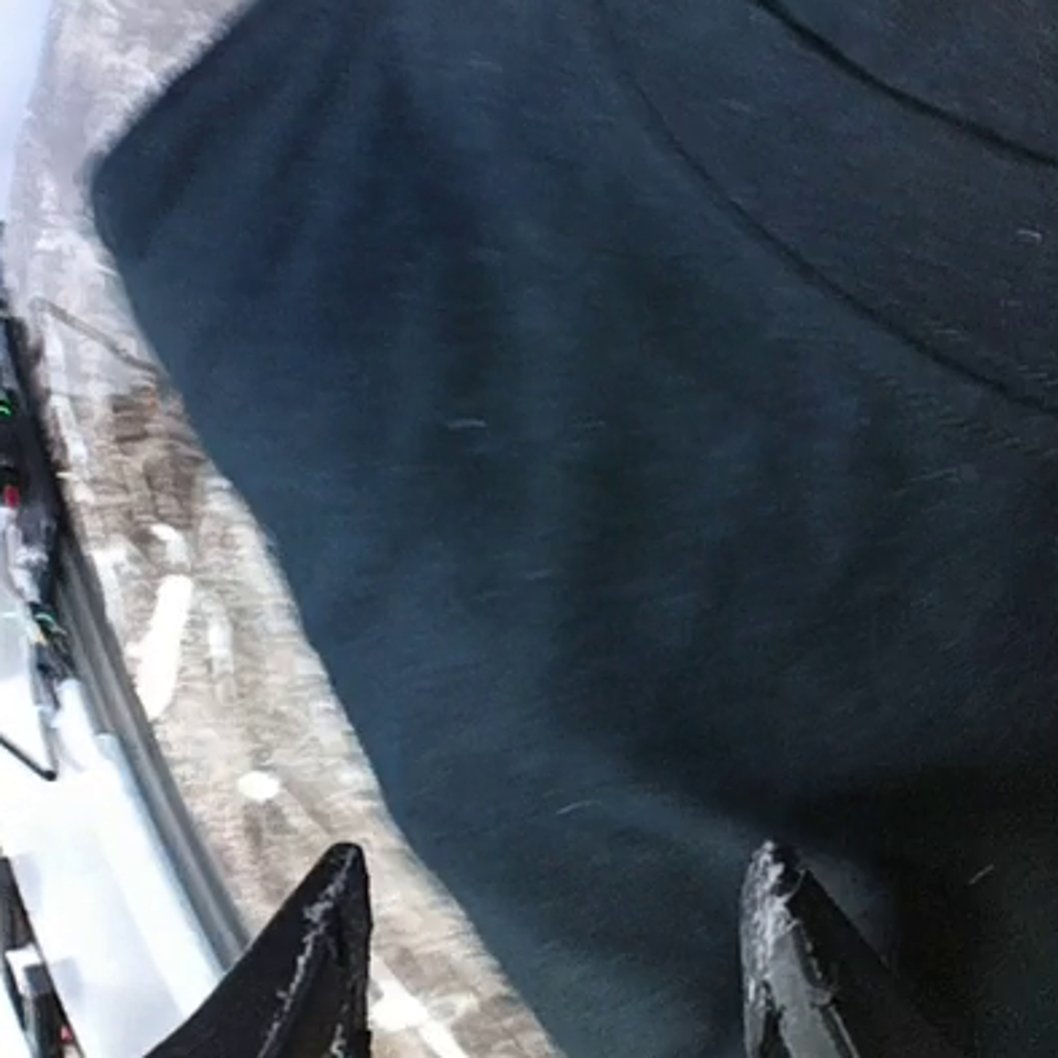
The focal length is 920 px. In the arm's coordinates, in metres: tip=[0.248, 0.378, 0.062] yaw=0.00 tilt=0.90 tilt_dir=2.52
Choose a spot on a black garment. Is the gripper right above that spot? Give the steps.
Black garment: pixel (782, 269)
Going straight down, the gripper lands at: (710, 812)
Gap right in the image ≈ 0.007 m
Gap up in the image ≈ 0.071 m
Image right, in the arm's axes = (cos(yaw), sin(yaw)) = (cos(0.00), sin(0.00)) = (1.000, 0.000)
Image up, in the arm's axes = (-sin(yaw), cos(yaw)) = (0.000, 1.000)
Move = gap right * image right + gap up * image up = 0.007 * (1.000, 0.000) + 0.071 * (0.000, 1.000) = (0.007, 0.071) m
Target = tip + move = (0.248, 0.378) + (0.007, 0.071) = (0.255, 0.449) m
Distance to move = sqrt(0.007^2 + 0.071^2) = 0.071 m
Lined up (within 0.02 m)? 0.071 >= 0.02, so no
